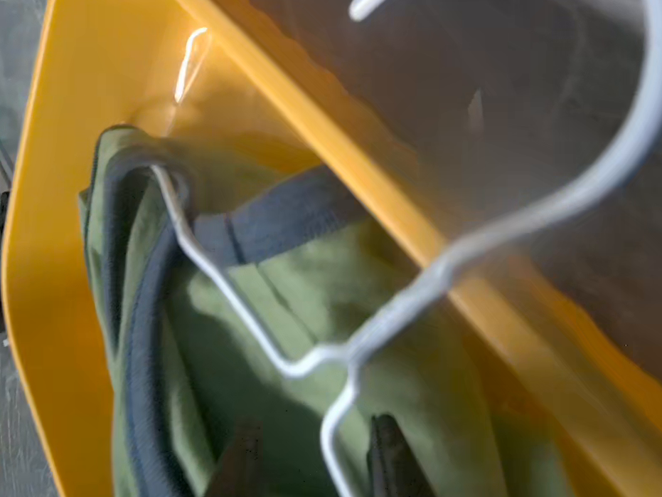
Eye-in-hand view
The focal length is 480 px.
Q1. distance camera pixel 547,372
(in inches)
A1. 3.4 inches

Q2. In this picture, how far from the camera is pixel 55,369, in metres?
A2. 0.284 metres

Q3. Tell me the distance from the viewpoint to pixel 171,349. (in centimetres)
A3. 16.3 centimetres

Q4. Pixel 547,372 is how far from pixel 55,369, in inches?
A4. 11.1 inches

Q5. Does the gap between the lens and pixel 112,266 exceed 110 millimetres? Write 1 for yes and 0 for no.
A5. 1

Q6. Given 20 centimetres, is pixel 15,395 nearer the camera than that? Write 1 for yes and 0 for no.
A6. 0

